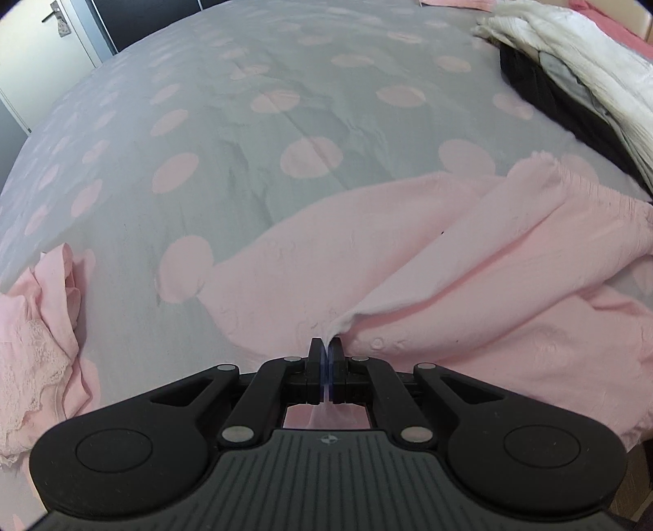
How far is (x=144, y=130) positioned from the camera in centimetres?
42.0

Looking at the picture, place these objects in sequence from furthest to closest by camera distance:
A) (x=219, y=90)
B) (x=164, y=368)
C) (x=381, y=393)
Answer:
(x=219, y=90)
(x=164, y=368)
(x=381, y=393)

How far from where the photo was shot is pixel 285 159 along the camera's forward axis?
0.331 metres

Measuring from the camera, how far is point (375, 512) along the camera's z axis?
0.040 m

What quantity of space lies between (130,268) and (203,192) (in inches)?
4.76

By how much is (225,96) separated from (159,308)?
1.206 ft

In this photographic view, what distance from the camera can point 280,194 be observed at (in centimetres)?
30.7

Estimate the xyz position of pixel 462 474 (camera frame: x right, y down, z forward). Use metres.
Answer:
(0.026, 0.039, 0.046)

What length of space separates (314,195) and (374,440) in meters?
0.271

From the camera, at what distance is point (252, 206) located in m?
0.304

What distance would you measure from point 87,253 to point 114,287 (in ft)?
0.303

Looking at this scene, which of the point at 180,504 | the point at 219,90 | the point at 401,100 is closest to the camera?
the point at 180,504

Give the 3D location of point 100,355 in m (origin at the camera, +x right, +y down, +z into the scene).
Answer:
(-0.241, 0.086, 0.246)

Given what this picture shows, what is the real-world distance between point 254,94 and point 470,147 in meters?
0.332

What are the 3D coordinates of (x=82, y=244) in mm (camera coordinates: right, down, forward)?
(-339, -41, 318)

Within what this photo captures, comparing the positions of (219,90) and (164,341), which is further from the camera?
(219,90)

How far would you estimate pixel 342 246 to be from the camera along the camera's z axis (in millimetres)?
188

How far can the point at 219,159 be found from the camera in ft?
1.133

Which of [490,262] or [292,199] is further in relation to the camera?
[292,199]

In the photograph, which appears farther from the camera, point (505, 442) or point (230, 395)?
point (230, 395)

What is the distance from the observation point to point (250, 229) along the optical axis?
291 millimetres

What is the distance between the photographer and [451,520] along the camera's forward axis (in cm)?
3.6

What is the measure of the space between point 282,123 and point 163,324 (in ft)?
0.940
